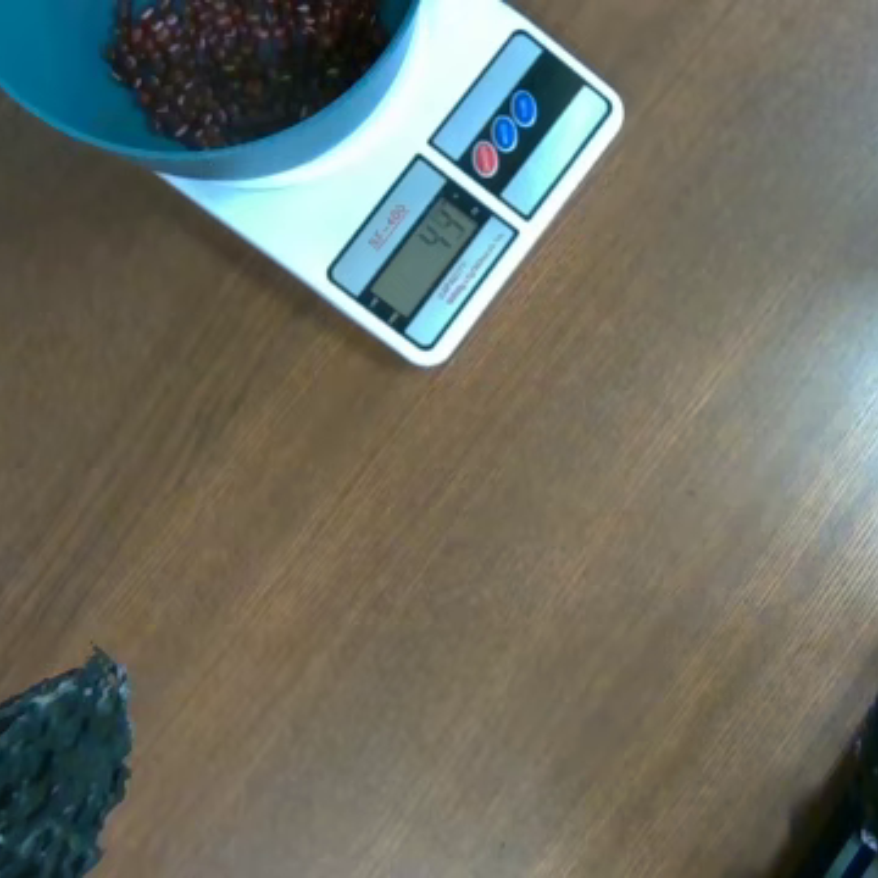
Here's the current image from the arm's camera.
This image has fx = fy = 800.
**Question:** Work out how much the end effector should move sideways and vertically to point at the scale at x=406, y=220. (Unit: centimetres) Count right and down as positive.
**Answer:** (-4.5, -0.7)

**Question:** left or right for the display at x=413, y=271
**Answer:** left

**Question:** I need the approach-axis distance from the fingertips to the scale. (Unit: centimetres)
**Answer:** 27.9

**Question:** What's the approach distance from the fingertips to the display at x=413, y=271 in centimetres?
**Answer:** 27.0

